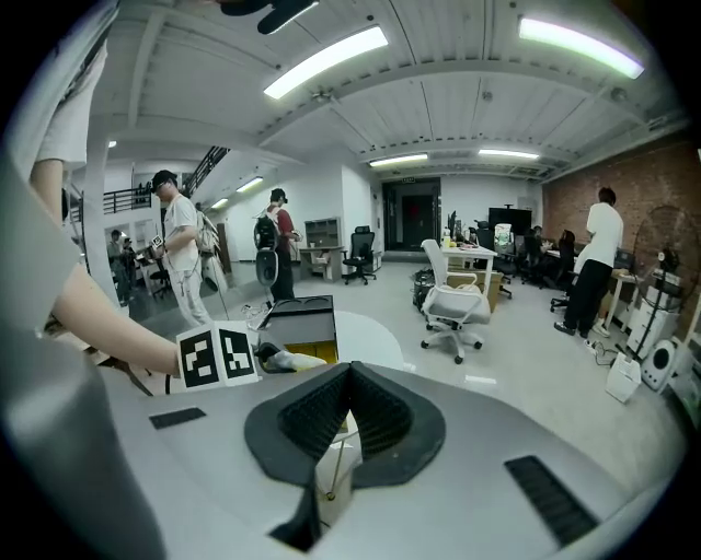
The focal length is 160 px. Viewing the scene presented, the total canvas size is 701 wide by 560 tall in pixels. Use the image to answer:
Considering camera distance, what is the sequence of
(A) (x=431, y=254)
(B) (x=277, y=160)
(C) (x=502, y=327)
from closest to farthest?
(A) (x=431, y=254), (C) (x=502, y=327), (B) (x=277, y=160)

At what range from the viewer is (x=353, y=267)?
346.4 centimetres

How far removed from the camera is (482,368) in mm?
958

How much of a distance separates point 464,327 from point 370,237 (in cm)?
229.0

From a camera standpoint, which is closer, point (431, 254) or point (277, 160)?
point (431, 254)

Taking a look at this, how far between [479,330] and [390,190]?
172.46 inches

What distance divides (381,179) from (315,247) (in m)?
2.922

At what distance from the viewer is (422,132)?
2.270m

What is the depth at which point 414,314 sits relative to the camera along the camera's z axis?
1845 mm

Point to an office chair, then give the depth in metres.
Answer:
(454, 306), 1.010 metres

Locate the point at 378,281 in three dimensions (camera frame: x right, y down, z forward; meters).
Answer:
(0.505, 0.025, 3.128)

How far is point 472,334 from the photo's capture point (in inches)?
47.57

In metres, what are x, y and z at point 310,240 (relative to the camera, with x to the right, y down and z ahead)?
(-0.893, -0.870, 3.451)

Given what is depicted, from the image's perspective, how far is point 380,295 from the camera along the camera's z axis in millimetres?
2449

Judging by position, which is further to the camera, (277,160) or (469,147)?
(277,160)

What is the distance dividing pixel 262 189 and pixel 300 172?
1351 millimetres

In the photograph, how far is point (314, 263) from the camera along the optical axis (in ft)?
11.525

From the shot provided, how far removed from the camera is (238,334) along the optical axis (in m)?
0.168
